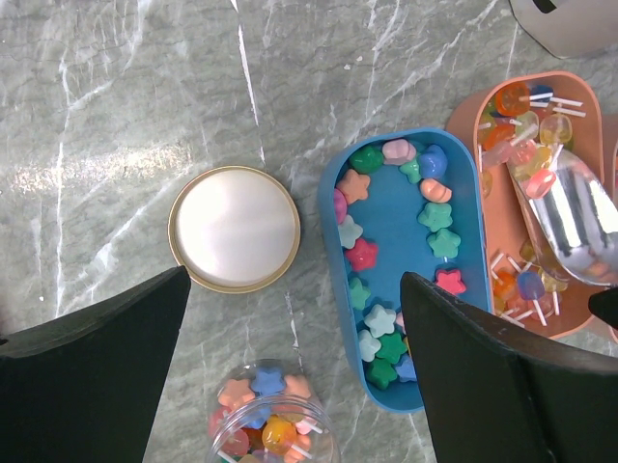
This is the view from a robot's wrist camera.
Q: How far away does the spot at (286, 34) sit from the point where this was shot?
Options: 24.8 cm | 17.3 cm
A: 24.8 cm
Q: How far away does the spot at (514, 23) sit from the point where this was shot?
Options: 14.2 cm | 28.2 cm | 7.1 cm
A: 28.2 cm
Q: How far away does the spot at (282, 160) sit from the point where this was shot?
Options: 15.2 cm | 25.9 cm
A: 25.9 cm
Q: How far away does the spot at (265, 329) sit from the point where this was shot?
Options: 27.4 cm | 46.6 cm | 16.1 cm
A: 27.4 cm
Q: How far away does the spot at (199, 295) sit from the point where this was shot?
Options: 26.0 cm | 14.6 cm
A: 26.0 cm
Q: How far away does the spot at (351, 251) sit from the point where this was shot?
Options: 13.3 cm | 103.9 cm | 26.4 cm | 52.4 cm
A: 26.4 cm
